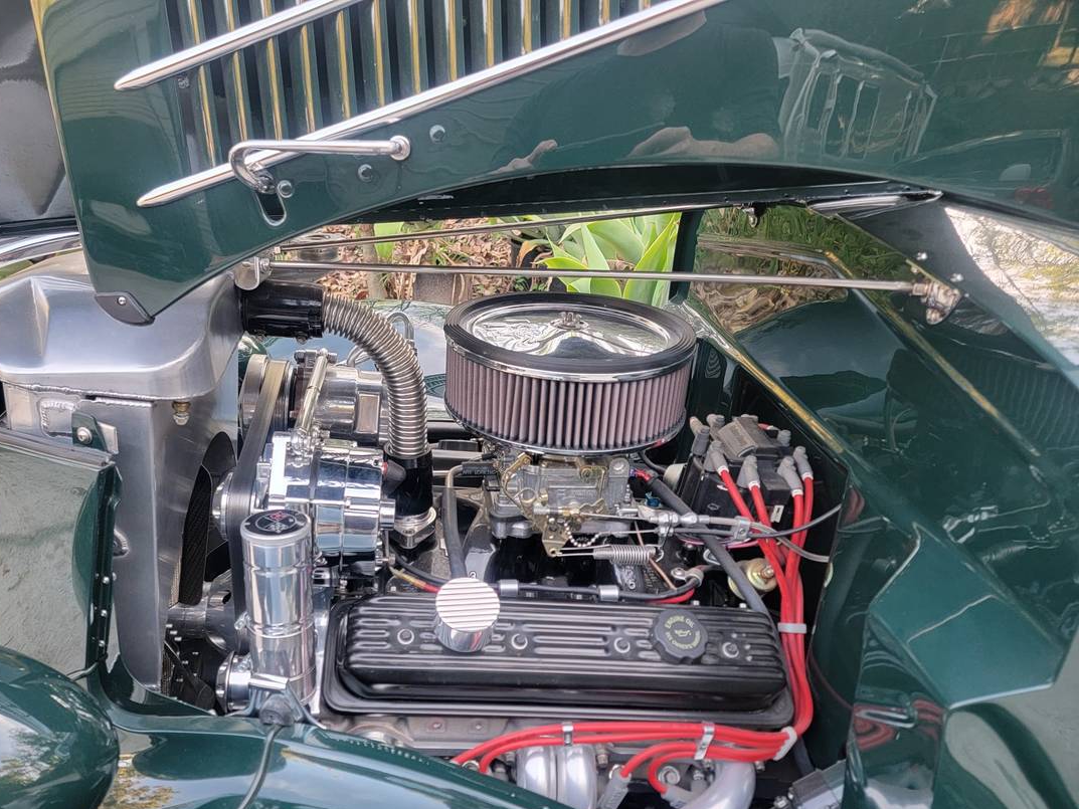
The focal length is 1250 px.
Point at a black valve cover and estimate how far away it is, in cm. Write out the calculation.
Position in the image: (560, 659)
Edges: (329, 656), (784, 670)
Span in the image = √((784 − 329)² + (670 − 656)²) = 455 px
Real span ≈ 47.3 cm
Distance from the camera = focal length × real span / span in the image = 1250 × 47.3 / 455 = 129.9 cm
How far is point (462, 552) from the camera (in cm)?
143.1
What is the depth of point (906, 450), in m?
1.228
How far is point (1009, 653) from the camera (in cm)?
102.4
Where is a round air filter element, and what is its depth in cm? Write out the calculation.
Position in the image: (568, 372)
Edges: (447, 362), (687, 381)
Span in the image = √((687 − 447)² + (381 − 362)²) = 241 px
Real span ≈ 25.2 cm
Distance from the camera = focal length × real span / span in the image = 1250 × 25.2 / 241 = 130.7 cm
